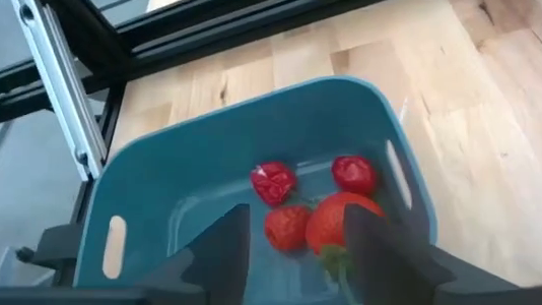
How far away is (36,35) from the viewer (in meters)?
0.25

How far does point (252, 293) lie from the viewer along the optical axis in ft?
0.58

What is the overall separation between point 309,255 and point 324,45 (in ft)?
0.55

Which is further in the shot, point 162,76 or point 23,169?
point 23,169

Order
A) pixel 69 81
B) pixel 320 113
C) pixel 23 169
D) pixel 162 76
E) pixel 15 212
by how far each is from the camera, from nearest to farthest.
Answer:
pixel 320 113, pixel 69 81, pixel 162 76, pixel 15 212, pixel 23 169

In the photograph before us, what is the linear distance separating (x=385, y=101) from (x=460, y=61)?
10.8 cm

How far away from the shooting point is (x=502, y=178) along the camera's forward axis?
16.8 cm

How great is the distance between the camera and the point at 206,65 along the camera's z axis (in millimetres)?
300

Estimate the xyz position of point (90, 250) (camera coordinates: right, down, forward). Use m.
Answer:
(-0.093, 0.051, 0.168)

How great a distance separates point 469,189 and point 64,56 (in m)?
0.30

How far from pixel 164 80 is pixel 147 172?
140 millimetres

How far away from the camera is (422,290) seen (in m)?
0.06

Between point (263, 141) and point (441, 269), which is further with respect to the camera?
point (263, 141)

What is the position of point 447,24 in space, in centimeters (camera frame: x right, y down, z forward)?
(12.5, -9.0, 23.4)

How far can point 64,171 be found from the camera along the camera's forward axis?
63.39 inches

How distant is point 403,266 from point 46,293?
6.3 centimetres

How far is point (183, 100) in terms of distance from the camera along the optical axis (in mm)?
284

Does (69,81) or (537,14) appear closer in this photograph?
(537,14)

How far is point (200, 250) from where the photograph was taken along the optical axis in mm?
71

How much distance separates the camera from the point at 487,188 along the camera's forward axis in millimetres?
168

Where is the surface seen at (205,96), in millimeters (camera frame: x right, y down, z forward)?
(-55, -47, 278)

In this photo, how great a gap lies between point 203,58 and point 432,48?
193mm

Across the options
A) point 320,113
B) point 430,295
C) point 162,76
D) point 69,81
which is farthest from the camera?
point 162,76
